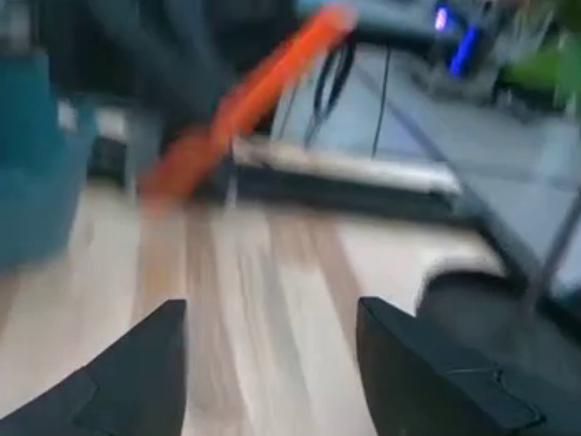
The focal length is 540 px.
Depth estimate for pixel (273, 346), please. Answer in inches. Approximately 16.7 in
Say the depth of pixel (183, 113). Answer in inches. Approximately 7.6 in
Between pixel (273, 346) and pixel (183, 113), how far is it in inches? Approximately 10.7 in
Find the depth of pixel (85, 99). Answer in inches. Approximately 8.5 in
For this photo, is pixel (350, 120) or pixel (215, 290) closer to the camera? Pixel (215, 290)
Which is closer to where the photo was taken from, pixel (470, 363) or pixel (307, 180)? Pixel (470, 363)
